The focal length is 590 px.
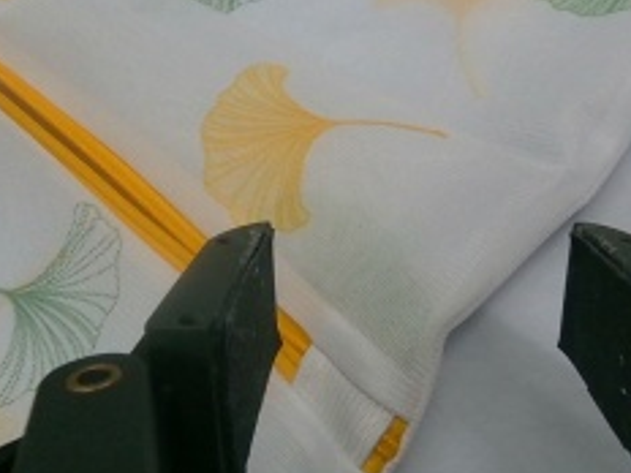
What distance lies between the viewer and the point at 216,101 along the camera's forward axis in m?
0.185

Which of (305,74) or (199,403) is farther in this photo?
(305,74)

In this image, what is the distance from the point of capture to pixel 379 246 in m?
0.151

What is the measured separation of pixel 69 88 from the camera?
7.90 inches

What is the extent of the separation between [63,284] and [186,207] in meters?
0.038

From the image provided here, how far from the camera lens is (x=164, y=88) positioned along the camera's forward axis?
0.631 ft

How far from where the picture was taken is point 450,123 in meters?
0.161

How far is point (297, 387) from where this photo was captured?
13.5 cm

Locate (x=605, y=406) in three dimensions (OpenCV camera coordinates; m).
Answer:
(0.043, 0.025, 0.083)

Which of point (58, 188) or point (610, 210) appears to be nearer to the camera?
point (610, 210)

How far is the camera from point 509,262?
0.458 feet

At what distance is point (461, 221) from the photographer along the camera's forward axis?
14.9cm

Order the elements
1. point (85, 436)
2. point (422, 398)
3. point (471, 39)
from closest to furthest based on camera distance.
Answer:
point (85, 436) < point (422, 398) < point (471, 39)

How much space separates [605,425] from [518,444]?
1.9 cm

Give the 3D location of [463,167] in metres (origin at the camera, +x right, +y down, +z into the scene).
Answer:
(0.040, -0.019, 0.155)

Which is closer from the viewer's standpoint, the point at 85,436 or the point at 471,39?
the point at 85,436

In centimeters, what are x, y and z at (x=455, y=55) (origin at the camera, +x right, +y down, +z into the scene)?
(4.2, -5.3, 17.2)

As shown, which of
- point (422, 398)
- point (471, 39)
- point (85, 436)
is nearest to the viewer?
point (85, 436)

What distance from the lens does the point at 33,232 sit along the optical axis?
17.8 cm

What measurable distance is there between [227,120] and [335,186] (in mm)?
42

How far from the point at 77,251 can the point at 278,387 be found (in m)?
0.075

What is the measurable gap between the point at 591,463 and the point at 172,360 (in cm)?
9.0

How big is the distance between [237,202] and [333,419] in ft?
0.214
